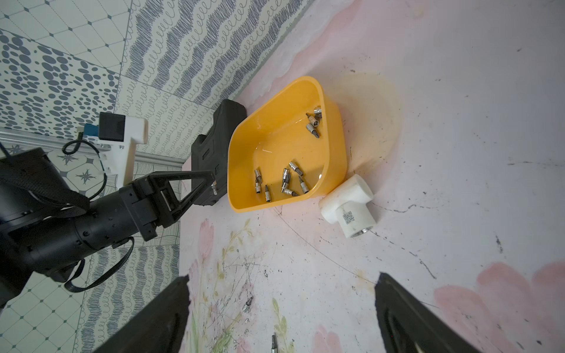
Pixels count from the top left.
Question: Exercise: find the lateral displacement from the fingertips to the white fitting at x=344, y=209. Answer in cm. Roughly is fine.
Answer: right by 7

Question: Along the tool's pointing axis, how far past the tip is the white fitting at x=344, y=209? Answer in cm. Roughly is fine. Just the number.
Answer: 13

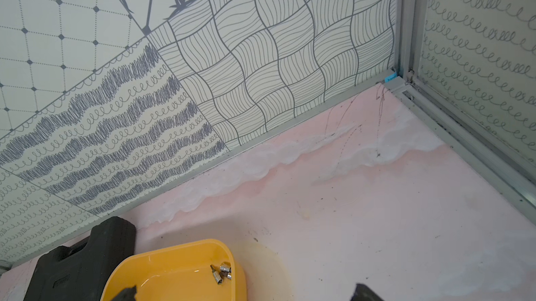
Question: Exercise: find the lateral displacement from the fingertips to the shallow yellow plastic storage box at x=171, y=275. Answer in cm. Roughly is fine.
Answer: left by 13

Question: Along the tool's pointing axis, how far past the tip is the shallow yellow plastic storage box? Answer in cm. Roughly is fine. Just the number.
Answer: 22

